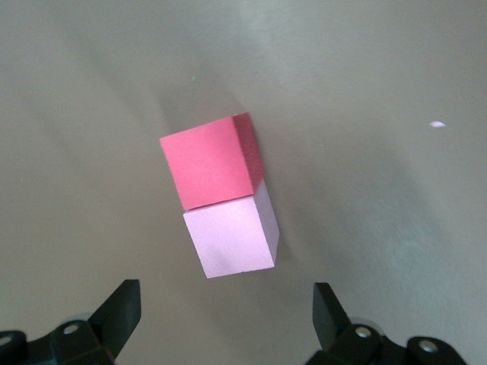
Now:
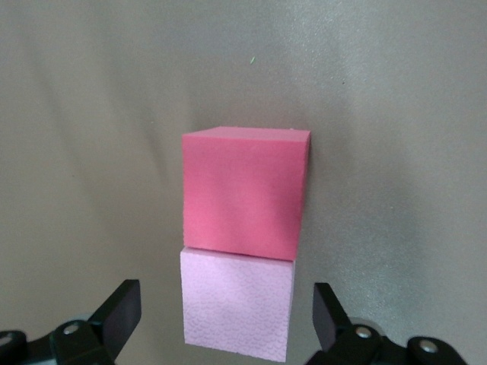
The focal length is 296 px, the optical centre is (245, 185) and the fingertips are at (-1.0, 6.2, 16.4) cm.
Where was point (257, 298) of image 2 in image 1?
[240, 227]
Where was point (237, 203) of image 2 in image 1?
[205, 169]
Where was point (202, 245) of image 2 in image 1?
[195, 205]
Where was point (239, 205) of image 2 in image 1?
[207, 170]
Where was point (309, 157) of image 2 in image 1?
[253, 129]
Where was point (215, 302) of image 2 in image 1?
[216, 239]
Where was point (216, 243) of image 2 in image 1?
[203, 200]
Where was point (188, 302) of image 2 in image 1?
[199, 247]
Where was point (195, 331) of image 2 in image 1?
[211, 266]
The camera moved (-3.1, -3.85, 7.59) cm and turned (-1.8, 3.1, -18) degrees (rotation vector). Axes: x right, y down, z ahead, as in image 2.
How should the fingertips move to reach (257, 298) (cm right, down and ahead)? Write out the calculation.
Match in image 1: (240, 227)
Lens distortion: small
Without the rotation = (240, 227) rotated by (1.8, -3.1, 18) degrees = (213, 212)
Disparity in y = 212 - 298 = -86 px
Pixels from centre = 212 - 185 = 27 px
Depth = (focal length * move down - pixels from centre * move ahead) / disparity = (296 * (-3.85) - 27 * 7.59) / (-86) = (-1139.6 - 204.93) / (-86) = -1344.53 / (-86) = 15.6 cm
Right of the camera = (x - centre x) * depth / focal length = (257 - 245) * 15.6 / 296 = 0.6 cm
Down from the camera = (y - centre y) * depth / focal length = (298 - 185) * 15.6 / 296 = 6.0 cm
From the fingertips = (right, down, depth) - fingertips = (0.6, 6.0, 15.6) - (-1.0, 6.2, 16.4) = (1.6, -0.2, -0.8) cm
Between the fingers? yes
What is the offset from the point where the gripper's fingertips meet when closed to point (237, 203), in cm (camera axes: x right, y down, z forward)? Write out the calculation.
Match in image 1: (205, 169)
Lens distortion: small
Without the rotation = (205, 169) rotated by (1.8, -3.1, 18) degrees = (197, 145)
Disparity in y = 145 - 203 = -58 px
Pixels from centre = 145 - 185 = -40 px
Depth = (focal length * move down - pixels from centre * move ahead) / disparity = (296 * (-3.85) - (-40) * 7.59) / (-58) = (-1139.6 - (-303.6)) / (-58) = -836 / (-58) = 14.4 cm
Right of the camera = (x - centre x) * depth / focal length = (237 - 245) * 14.4 / 296 = -0.4 cm
Down from the camera = (y - centre y) * depth / focal length = (203 - 185) * 14.4 / 296 = 0.9 cm
From the fingertips = (right, down, depth) - fingertips = (-0.4, 0.9, 14.4) - (-1.0, 6.2, 16.4) = (0.6, -5.3, -2.0) cm
Between the fingers? no
